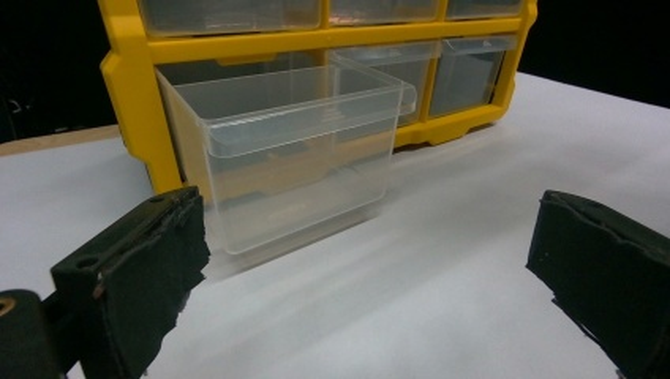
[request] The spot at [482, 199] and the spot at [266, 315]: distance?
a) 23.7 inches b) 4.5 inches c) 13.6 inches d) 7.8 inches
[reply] d
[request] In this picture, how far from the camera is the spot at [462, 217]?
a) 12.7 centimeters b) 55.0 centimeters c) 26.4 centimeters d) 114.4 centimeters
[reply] c
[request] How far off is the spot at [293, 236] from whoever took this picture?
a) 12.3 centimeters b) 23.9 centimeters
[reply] b
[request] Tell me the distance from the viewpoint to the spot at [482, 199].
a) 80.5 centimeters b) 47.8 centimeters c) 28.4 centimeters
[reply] c
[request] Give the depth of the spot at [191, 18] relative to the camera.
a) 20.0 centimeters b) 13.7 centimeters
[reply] a
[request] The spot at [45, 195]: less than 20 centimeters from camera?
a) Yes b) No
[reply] b
